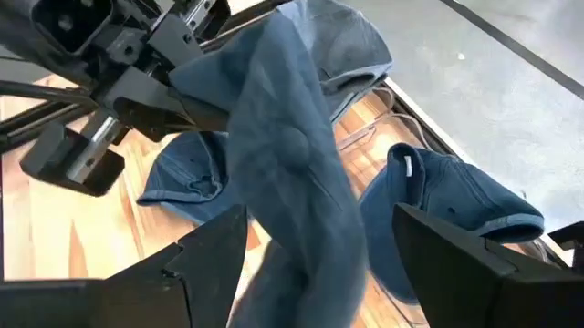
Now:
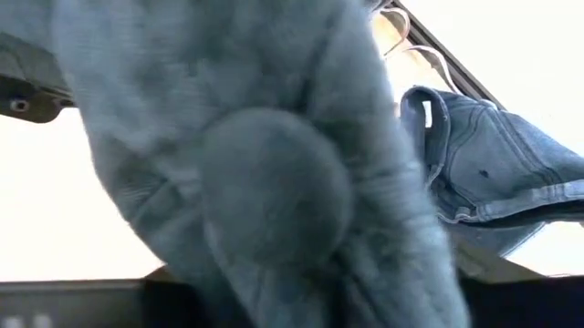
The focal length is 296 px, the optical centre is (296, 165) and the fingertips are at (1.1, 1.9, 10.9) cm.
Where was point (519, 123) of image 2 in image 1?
[474, 171]
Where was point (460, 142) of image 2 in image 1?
[432, 186]
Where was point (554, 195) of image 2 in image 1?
[500, 223]
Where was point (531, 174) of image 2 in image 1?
[484, 209]
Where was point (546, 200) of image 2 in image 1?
[494, 227]
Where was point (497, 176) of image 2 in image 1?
[460, 211]
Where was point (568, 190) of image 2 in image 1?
[510, 219]
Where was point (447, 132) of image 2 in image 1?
[423, 179]
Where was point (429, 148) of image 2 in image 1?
[409, 192]
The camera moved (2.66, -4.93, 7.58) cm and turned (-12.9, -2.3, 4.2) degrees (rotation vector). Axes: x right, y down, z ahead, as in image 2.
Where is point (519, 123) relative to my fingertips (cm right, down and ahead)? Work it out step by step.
Match in image 1: (474, 171)
Lens distortion: small
With the camera's turn undone = (474, 171) rotated by (12.9, 2.3, -4.2) degrees = (493, 88)
Disparity in y = 88 - 123 = -35 px
Pixels from centre = 88 - 165 = -77 px
Depth = (focal length * move down - pixels from centre * move ahead) / disparity = (296 * (-4.93) - (-77) * 7.58) / (-35) = (-1459.28 - (-583.66)) / (-35) = -875.62 / (-35) = 25.0 cm
Right of the camera: about 19.1 cm
Down from the camera: about -3.6 cm
From the fingertips = (right, down, depth) - fingertips = (19.1, -3.6, 25.0) - (1.1, 1.9, 10.9) = (18.0, -5.5, 14.1) cm
Between the fingers? no
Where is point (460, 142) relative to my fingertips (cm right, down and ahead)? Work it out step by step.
Match in image 1: (432, 186)
Lens distortion: small
With the camera's turn undone = (432, 186) rotated by (12.9, 2.3, -4.2) degrees = (447, 108)
Disparity in y = 108 - 142 = -34 px
Pixels from centre = 108 - 165 = -57 px
Depth = (focal length * move down - pixels from centre * move ahead) / disparity = (296 * (-4.93) - (-57) * 7.58) / (-34) = (-1459.28 - (-432.06)) / (-34) = -1027.22 / (-34) = 30.2 cm
Right of the camera = (x - centre x) * depth / focal length = (460 - 296) * 30.2 / 296 = 16.7 cm
Down from the camera = (y - centre y) * depth / focal length = (142 - 165) * 30.2 / 296 = -2.3 cm
From the fingertips = (right, down, depth) - fingertips = (16.7, -2.3, 30.2) - (1.1, 1.9, 10.9) = (15.6, -4.2, 19.3) cm
Between the fingers? no
